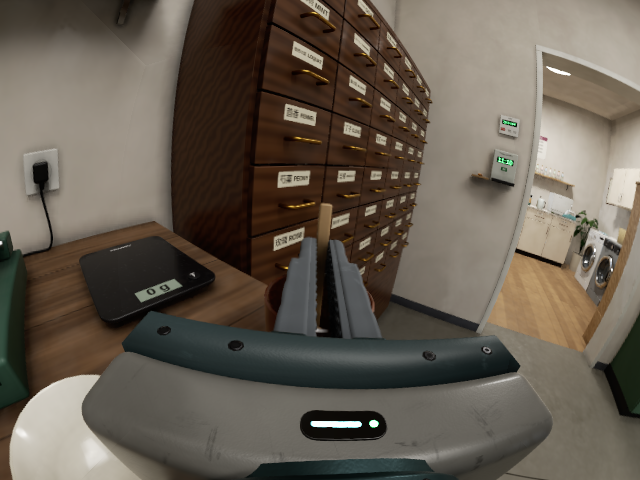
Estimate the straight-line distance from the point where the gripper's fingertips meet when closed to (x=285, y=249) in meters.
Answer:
0.347

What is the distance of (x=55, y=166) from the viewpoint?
0.305m

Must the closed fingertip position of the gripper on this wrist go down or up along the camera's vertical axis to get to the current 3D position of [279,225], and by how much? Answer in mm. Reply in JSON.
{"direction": "up", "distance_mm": 39}

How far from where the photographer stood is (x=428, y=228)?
1.645 metres

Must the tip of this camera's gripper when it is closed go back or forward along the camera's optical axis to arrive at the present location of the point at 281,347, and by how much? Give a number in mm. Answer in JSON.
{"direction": "back", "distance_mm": 138}

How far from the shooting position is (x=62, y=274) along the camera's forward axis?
10.57 inches

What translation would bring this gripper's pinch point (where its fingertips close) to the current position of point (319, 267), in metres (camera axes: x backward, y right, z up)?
(0.003, -0.001, -0.012)

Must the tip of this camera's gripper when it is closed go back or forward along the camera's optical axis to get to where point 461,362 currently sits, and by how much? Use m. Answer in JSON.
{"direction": "back", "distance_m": 0.142}

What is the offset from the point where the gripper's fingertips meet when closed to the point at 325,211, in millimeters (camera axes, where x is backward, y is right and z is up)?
(8, 3, 32)

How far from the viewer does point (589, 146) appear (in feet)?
8.572

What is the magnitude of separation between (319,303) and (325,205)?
0.080 m

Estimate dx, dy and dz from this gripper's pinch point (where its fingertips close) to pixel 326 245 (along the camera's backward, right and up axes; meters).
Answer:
(0.005, 0.004, 0.006)

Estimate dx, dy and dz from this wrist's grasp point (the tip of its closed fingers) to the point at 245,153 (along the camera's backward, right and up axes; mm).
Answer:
(-193, -125, 154)

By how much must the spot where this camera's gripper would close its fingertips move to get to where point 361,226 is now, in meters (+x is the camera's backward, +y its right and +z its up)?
(-0.673, 0.142, 0.057)

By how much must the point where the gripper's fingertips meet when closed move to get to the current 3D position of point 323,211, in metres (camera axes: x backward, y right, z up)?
(0.008, 0.002, 0.032)

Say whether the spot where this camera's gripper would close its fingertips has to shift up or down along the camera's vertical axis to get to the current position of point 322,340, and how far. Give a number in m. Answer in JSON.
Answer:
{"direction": "down", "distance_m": 0.020}

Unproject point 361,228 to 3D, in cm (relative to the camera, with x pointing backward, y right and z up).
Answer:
(-88.7, 14.4, 4.0)

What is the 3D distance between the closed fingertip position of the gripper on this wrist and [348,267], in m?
0.056
